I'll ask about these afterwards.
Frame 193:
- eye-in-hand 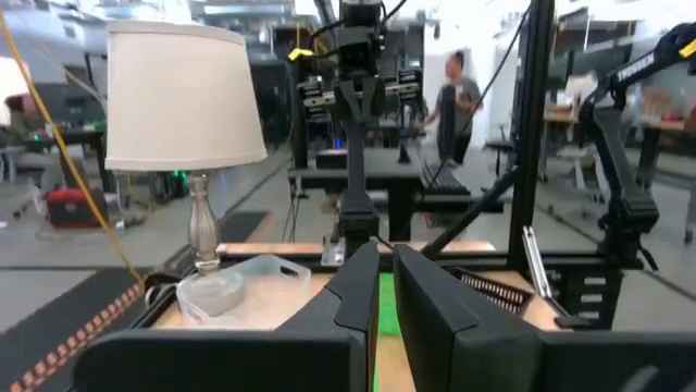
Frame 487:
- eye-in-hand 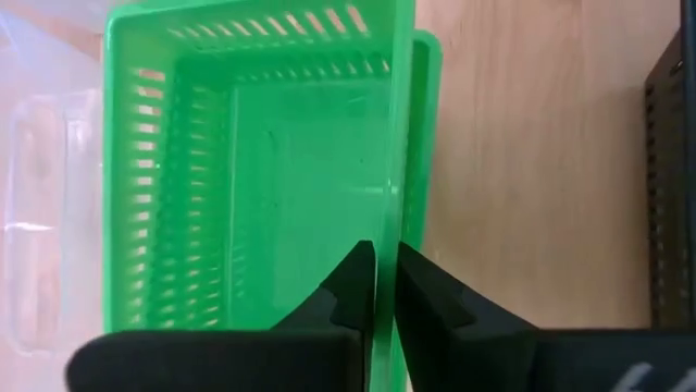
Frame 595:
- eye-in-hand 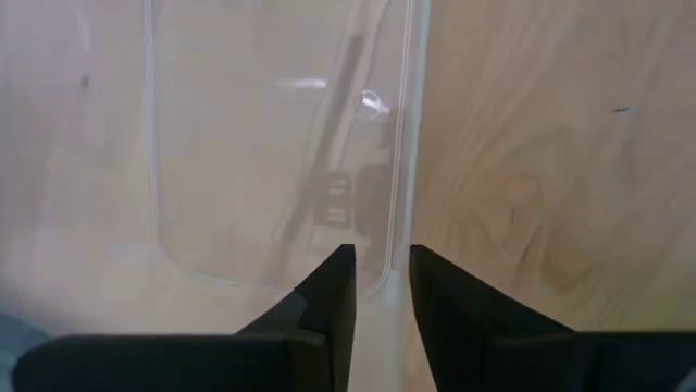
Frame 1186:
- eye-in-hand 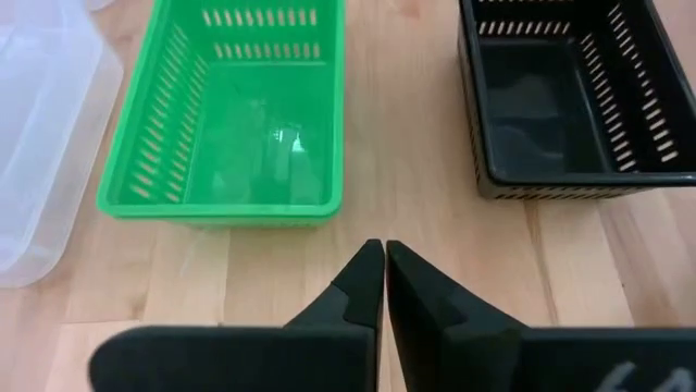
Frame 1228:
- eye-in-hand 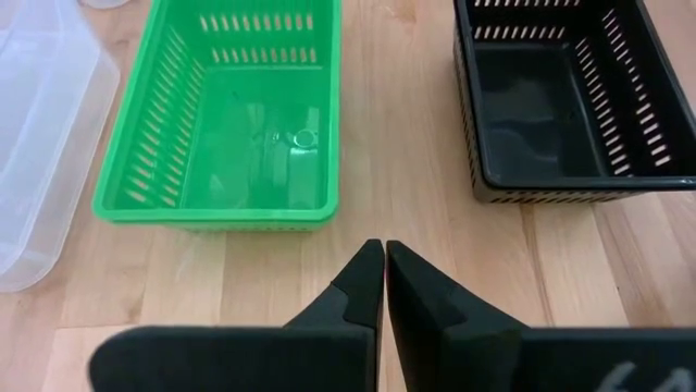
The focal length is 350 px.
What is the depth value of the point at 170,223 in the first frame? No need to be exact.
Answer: ~12 ft
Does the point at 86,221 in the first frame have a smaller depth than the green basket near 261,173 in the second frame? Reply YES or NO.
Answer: NO
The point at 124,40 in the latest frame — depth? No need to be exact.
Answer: ~1 ft
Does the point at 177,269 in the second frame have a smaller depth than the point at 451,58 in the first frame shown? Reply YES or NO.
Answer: YES
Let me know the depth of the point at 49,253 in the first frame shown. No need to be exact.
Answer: ~10 ft
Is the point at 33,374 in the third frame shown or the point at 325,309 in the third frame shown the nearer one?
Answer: The point at 33,374 in the third frame shown
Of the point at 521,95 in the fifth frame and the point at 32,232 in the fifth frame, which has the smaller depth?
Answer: The point at 32,232 in the fifth frame
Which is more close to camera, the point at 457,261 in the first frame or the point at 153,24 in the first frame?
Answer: The point at 153,24 in the first frame
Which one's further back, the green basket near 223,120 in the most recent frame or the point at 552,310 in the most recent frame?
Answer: The green basket near 223,120 in the most recent frame
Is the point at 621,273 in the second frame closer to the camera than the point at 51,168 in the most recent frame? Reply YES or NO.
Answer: YES
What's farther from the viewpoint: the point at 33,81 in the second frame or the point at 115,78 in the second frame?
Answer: The point at 33,81 in the second frame
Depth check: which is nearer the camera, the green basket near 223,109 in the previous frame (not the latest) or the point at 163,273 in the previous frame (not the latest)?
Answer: The point at 163,273 in the previous frame (not the latest)
